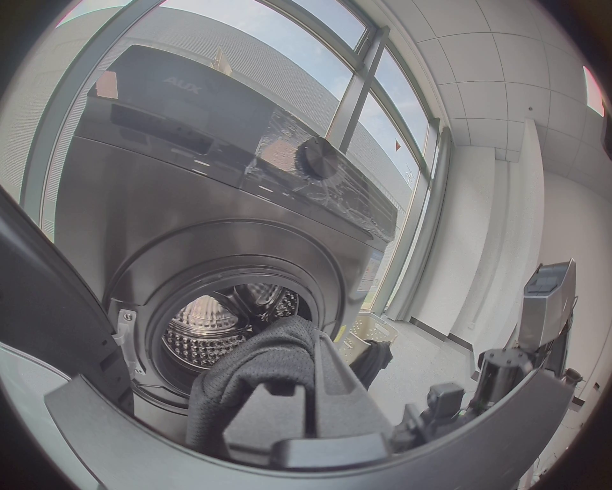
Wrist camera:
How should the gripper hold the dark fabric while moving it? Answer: Grip firmly, avoid snagging it
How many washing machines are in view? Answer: There is one washing machine.
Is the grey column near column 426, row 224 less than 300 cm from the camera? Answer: Yes
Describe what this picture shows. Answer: A gripper holds a piece of dark cloth in front of an open front-loading washing machine, in a bright room with large windows.
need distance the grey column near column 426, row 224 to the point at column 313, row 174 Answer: 219.9 cm
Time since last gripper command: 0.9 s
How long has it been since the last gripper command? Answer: 0.9 s
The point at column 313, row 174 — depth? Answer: 21.0 cm
